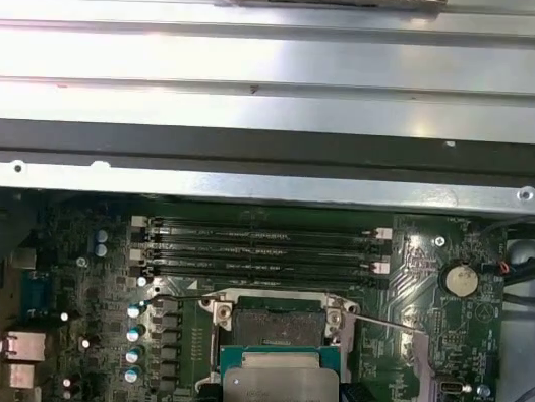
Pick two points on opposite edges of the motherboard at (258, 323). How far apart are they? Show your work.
Actual size ≈ 30.5 cm
Endpoints: (18, 323), (499, 323)
Apparent size = 499 − 18 = 481 px
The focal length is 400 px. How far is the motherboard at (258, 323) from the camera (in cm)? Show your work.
Depth = focal length × actual size ÷ apparent size = 400 × 30.5 ÷ 481 = 25.4 cm
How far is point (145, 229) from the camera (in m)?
0.251
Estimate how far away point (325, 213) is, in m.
0.258
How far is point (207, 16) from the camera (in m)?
0.279
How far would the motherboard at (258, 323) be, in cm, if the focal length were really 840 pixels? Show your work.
Depth = focal length × actual size ÷ apparent size = 840 × 30.5 ÷ 481 = 53.3 cm
